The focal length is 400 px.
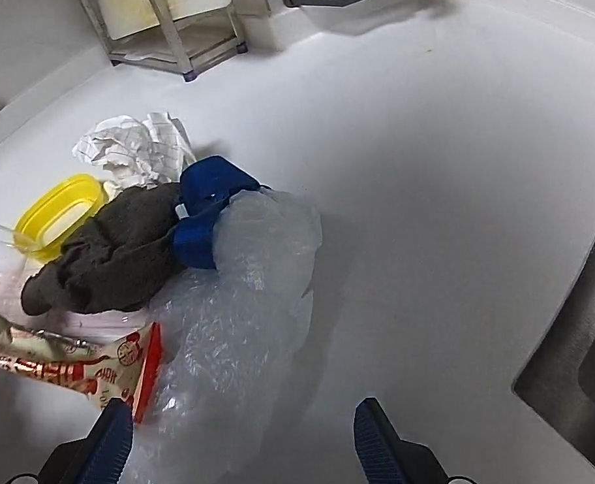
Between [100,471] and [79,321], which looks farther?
[79,321]

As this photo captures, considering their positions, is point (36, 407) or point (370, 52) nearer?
point (36, 407)

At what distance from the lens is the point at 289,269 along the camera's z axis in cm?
14.4

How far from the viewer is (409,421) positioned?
0.14 metres

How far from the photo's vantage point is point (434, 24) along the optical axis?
39.7cm

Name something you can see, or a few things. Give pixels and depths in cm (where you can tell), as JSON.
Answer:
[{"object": "yellow lid", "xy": [59, 207], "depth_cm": 26.4}, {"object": "dark grey rag", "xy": [117, 260], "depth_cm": 15.1}, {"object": "clear plastic bag", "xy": [234, 339]}, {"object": "red-and-white snack wrapper", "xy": [45, 358], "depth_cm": 14.0}]

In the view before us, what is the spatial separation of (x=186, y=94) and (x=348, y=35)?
18.3 cm

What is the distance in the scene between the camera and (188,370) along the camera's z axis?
0.14 metres

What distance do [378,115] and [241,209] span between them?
16.6cm

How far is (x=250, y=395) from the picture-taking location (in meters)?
0.14

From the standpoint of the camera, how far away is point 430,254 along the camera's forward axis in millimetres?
188

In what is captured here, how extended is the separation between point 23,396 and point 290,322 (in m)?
0.15

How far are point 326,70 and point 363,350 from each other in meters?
0.27

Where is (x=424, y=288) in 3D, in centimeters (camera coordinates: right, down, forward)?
(5.8, 1.9, 17.6)

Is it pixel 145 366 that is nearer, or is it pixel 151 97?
pixel 145 366

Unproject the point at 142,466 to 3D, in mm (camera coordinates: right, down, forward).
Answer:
(-63, 91, 137)

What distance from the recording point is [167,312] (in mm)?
155

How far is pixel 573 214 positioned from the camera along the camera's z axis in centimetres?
19.2
